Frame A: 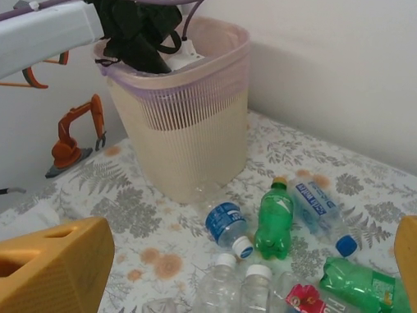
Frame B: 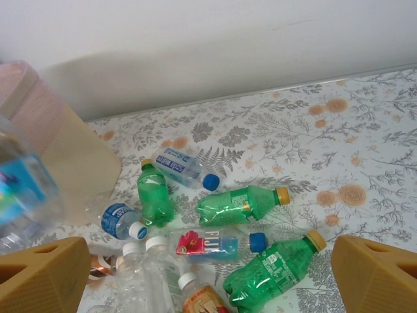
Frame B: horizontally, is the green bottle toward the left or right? right
